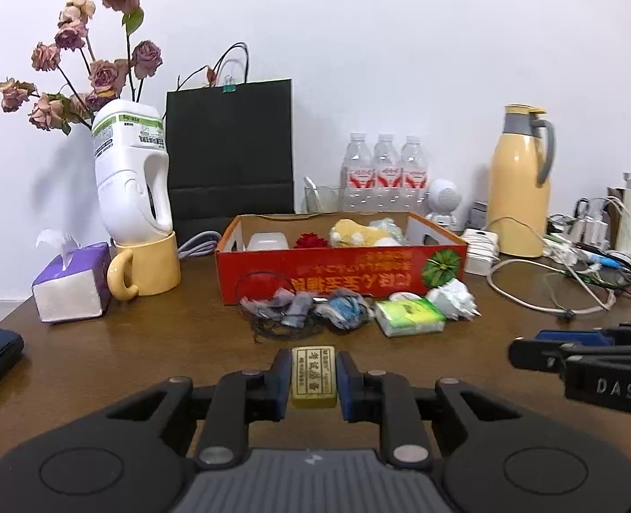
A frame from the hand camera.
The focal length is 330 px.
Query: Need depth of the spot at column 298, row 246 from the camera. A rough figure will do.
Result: Roughly 56 centimeters
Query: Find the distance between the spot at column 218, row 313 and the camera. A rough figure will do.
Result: Roughly 38 centimeters
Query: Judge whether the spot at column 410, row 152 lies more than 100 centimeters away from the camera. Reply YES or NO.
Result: NO
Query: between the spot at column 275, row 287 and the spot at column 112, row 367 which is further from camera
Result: The spot at column 275, row 287
